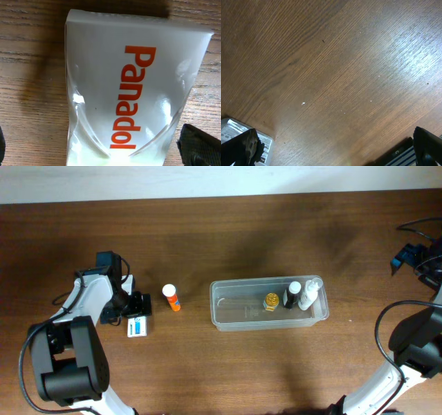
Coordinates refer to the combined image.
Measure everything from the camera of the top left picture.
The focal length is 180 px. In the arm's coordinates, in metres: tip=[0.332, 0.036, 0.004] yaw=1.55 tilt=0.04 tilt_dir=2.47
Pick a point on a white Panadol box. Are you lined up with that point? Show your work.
White Panadol box: at (134, 87)
Spot straight below the gripper: (91, 135)
Error right in the image ≈ 0.017 m
Error up in the image ≈ 0.033 m
Image right, in the arm's axes = (cos(yaw), sin(yaw)) = (cos(1.55), sin(1.55)) = (0.021, 1.000)
Image up, in the arm's axes = (-sin(yaw), cos(yaw)) = (-1.000, 0.021)
Move = error right × image right + error up × image up = 0.017 × (0.021, 1.000) + 0.033 × (-1.000, 0.021) = (-0.033, 0.018) m
New position = tip + move = (0.332, 0.036) + (-0.033, 0.018) = (0.299, 0.054) m
Distance to move = √((-0.033)² + 0.018²) = 0.038 m
Lined up (within 0.02 m)? 0.038 ≥ 0.02, so no
